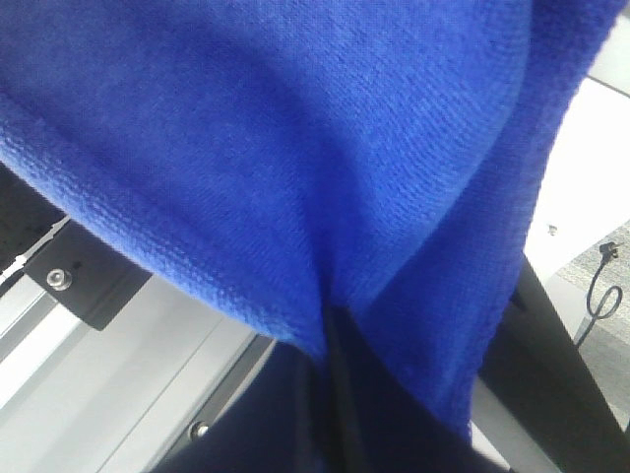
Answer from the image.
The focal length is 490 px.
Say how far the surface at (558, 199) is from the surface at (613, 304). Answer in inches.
43.3
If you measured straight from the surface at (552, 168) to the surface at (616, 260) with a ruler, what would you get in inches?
39.3
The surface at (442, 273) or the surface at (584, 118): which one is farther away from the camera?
surface at (584, 118)
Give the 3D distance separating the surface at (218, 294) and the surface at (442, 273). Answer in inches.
2.5
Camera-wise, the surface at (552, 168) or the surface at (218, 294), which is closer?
surface at (218, 294)
